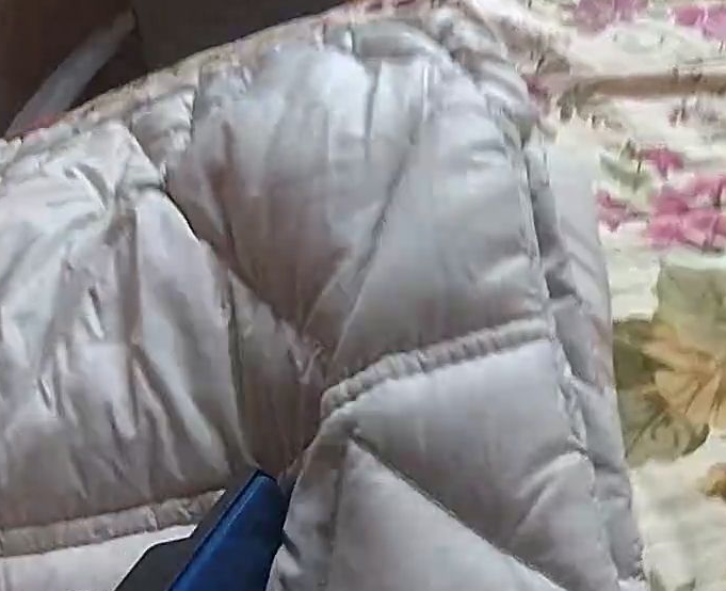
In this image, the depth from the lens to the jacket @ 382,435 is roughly 4.0 inches.
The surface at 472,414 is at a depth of 3.9 inches.
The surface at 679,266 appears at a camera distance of 7.9 inches.
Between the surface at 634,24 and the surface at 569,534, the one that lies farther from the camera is the surface at 634,24.
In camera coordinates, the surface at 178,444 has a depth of 4.9 inches.
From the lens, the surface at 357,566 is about 3.6 inches away.
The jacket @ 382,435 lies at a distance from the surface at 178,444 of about 1.8 inches.
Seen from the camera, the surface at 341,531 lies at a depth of 3.8 inches.
